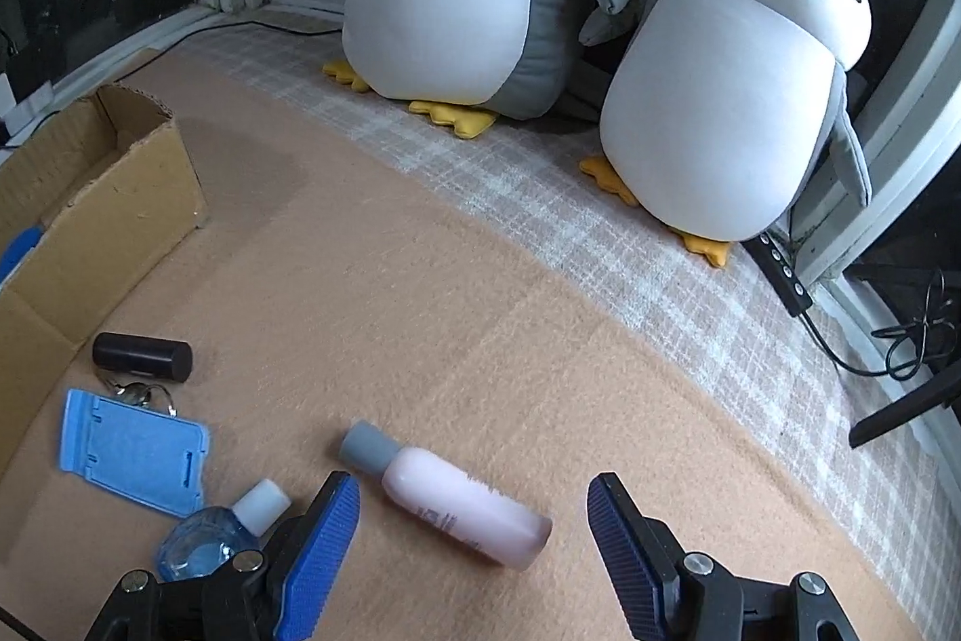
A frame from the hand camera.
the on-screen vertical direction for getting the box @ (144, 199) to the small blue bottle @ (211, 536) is down
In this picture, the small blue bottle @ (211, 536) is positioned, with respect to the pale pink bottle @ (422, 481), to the left.
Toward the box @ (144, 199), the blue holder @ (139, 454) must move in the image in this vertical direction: up.
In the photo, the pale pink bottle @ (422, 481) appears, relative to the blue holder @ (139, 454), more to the right.
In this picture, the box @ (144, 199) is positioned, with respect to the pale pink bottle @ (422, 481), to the left.
